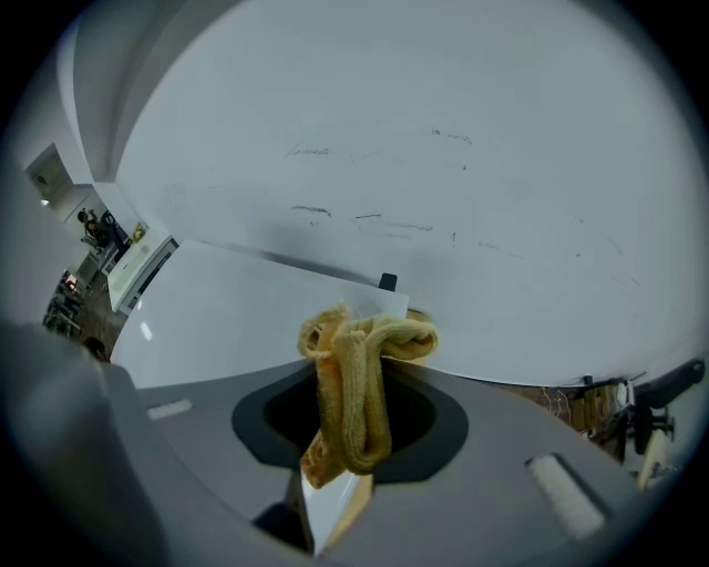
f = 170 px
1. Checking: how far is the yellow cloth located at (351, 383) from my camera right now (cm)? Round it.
8 centimeters.
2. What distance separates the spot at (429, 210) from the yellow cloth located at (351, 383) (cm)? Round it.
22 centimeters.
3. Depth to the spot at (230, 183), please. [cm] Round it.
28 centimeters.
